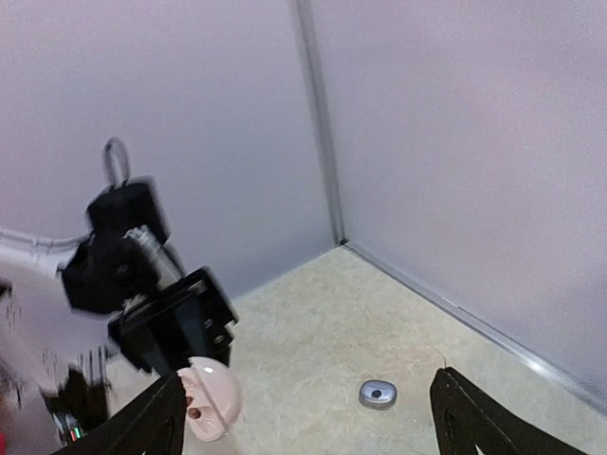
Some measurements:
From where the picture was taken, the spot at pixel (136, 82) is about 539 mm away.
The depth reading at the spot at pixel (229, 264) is 798 mm.
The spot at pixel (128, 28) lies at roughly 487 mm from the camera.
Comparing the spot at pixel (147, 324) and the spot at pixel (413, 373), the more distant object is the spot at pixel (413, 373).
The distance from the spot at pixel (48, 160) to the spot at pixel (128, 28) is 303 mm.
